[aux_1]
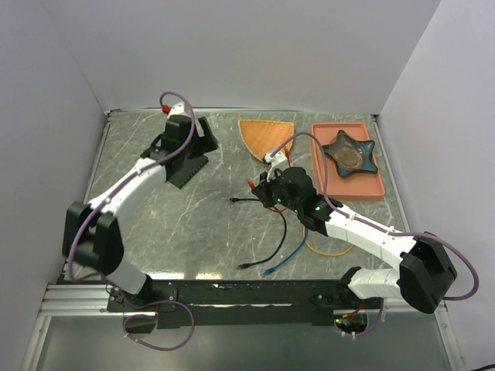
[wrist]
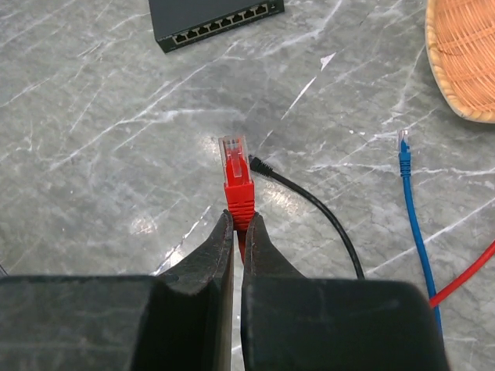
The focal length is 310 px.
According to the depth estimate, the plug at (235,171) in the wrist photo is 13.6cm from the camera.
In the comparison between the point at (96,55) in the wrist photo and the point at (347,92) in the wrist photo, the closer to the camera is the point at (347,92) in the wrist photo.
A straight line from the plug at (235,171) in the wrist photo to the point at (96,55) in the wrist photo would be 38.1cm long.
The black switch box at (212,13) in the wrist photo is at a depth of 35.7cm.
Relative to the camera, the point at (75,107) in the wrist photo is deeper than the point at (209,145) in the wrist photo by 5.5cm.
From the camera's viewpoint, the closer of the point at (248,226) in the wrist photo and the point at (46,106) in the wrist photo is the point at (248,226) in the wrist photo.
